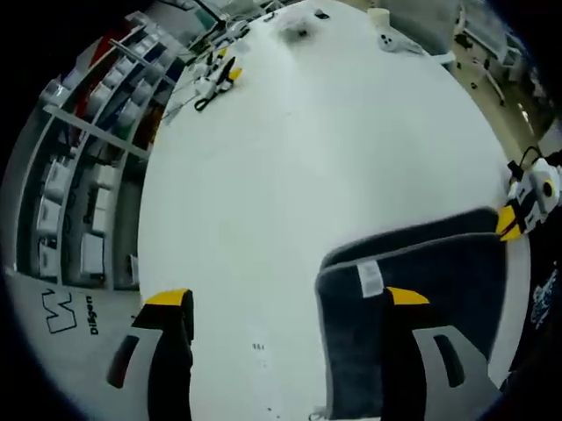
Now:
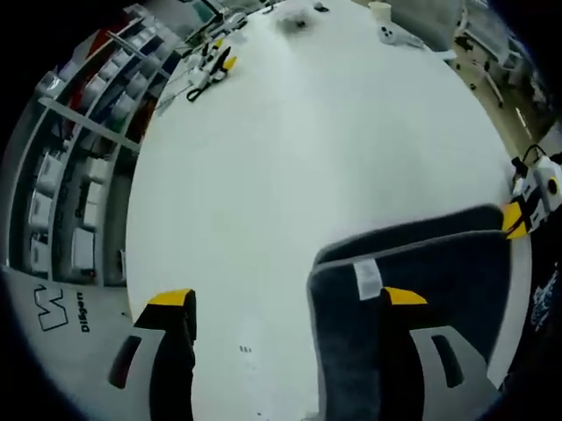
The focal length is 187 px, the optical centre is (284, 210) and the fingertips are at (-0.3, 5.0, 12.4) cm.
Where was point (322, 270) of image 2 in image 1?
[329, 272]
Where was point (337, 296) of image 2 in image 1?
[343, 295]
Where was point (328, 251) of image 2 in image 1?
[335, 254]
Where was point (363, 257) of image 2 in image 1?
[366, 259]
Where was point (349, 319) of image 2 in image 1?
[354, 317]
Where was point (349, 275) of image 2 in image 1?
[353, 276]
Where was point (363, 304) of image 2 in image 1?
[367, 303]
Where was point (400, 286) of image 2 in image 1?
[402, 286]
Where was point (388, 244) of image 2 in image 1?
[389, 247]
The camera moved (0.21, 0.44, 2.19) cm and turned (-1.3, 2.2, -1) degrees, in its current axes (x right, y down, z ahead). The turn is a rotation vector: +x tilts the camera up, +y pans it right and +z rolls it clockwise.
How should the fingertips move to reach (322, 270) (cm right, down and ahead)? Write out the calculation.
In image 1: (329, 272)
Lens distortion: small
With the camera's turn undone = (329, 272) rotated by (1.3, -2.2, 1) degrees = (320, 268)
Parallax in x = 320 − 322 = -2 px, too small to triangulate
Depth by eye ≈ 22.8 cm
Right of the camera ≈ 5.0 cm
Down from the camera ≈ 7.8 cm
From the fingertips = (right, down, depth) − fingertips = (5.0, 7.8, 22.8) − (-0.3, 5.0, 12.4) = (5.3, 2.8, 10.4) cm
Would closing now pinch that exact spot? no
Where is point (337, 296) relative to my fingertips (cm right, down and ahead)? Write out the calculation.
In image 1: (343, 295)
Lens distortion: too large to triangulate
Depth by eye ≈ 21.4 cm
Right of the camera ≈ 6.9 cm
Down from the camera ≈ 11.0 cm
From the fingertips = (right, down, depth) − fingertips = (6.9, 11.0, 21.4) − (-0.3, 5.0, 12.4) = (7.2, 6.0, 9.0) cm
Would closing now pinch that exact spot? no
